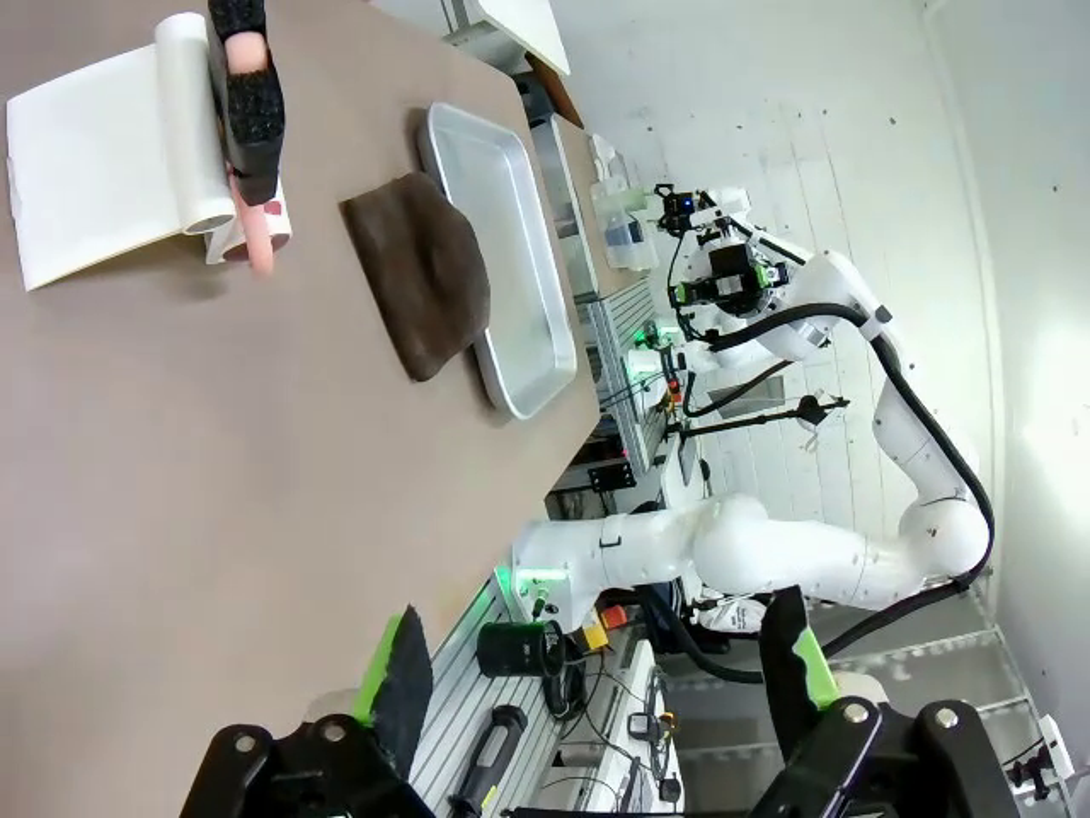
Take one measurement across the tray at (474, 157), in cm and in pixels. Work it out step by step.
Actual size ≈ 36.3 cm
Opposite edges: (462, 110), (543, 404)
Size in the image = √((543 − 462)² + (404 − 110)²) = 305 px
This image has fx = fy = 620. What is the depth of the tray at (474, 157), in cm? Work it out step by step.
Depth = focal length × actual size / size in the image = 620 × 36.3 / 305 = 73.8 cm
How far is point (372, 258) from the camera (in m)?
0.47
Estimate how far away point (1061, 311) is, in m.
2.13
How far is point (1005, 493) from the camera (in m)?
3.12
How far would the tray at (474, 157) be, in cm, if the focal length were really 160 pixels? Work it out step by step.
Depth = focal length × actual size / size in the image = 160 × 36.3 / 305 = 19.0 cm
